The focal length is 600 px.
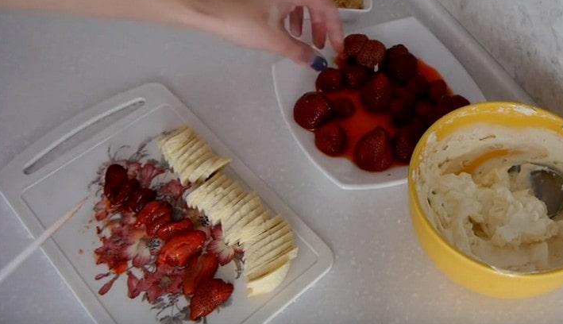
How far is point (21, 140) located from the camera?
935 millimetres

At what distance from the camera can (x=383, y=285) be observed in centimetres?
76

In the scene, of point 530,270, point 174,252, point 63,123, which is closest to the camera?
point 530,270

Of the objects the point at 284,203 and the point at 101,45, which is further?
the point at 101,45

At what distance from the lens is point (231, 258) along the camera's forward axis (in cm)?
78

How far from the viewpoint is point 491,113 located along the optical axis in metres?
0.73

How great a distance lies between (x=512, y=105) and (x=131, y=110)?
569 mm

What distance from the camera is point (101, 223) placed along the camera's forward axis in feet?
2.71

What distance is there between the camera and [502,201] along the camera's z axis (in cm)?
69

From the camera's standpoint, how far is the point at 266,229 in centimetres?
77

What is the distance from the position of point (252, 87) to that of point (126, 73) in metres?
0.22

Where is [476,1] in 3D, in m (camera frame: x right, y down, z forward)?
(0.29, -0.24, 0.89)

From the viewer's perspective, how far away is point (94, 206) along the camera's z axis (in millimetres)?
843

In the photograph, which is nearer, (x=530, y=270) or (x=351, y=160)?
(x=530, y=270)

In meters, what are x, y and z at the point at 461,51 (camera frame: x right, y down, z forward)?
(0.29, -0.18, 0.95)

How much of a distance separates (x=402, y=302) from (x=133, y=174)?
421 millimetres

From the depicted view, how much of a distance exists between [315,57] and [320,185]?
20 centimetres

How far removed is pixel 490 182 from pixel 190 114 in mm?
453

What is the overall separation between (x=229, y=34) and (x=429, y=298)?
414 millimetres

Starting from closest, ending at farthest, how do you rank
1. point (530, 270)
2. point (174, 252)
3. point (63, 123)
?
point (530, 270) → point (174, 252) → point (63, 123)

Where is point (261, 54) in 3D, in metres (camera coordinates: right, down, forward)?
(-0.03, -0.18, 0.99)

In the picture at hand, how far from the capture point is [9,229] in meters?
0.84
